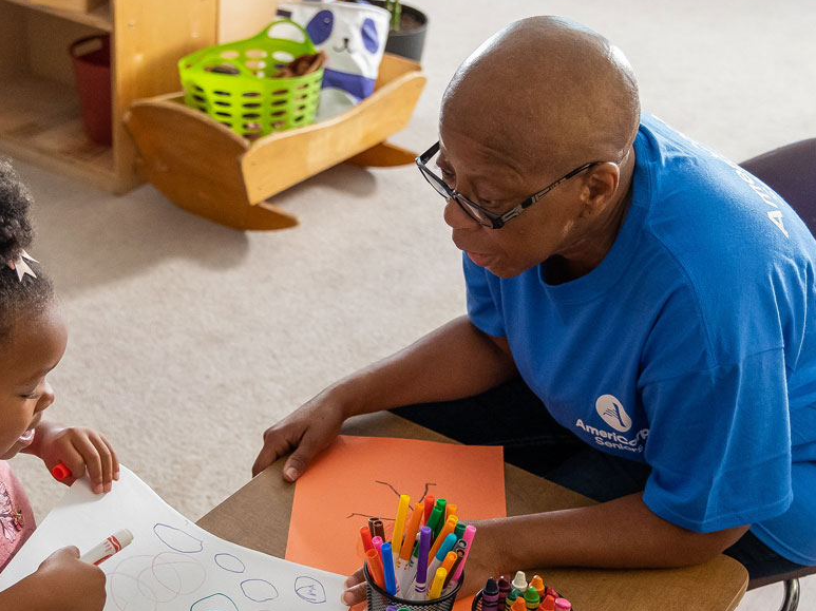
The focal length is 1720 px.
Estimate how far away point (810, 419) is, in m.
1.798
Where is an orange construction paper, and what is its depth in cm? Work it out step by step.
Pixel: (378, 492)
Edges: (289, 517), (503, 472)
Span in pixels = √((503 - 289)² + (517 - 472)²) = 219 px
True span ≈ 22.1 cm
Distance = focal length · true span / span in pixels = 1720 · 22.1 / 219 = 173.6 cm
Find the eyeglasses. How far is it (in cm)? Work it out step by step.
Pixel: (475, 206)
Edges: (431, 186), (604, 164)
Span in pixels = √((604 - 431)² + (186 - 164)²) = 174 px
True span ≈ 16.9 cm
Distance = focal length · true span / span in pixels = 1720 · 16.9 / 174 = 167.1 cm
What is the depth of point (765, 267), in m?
1.649
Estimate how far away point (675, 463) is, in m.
1.652
